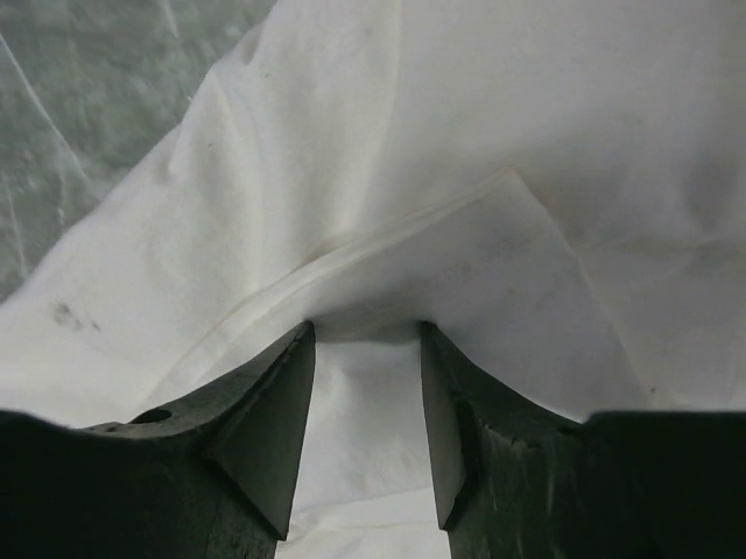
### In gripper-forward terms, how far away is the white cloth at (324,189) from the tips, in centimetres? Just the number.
2.5

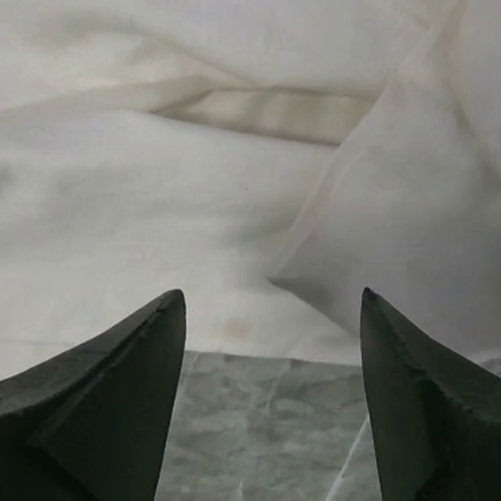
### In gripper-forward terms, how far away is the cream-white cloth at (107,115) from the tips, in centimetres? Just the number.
6.8

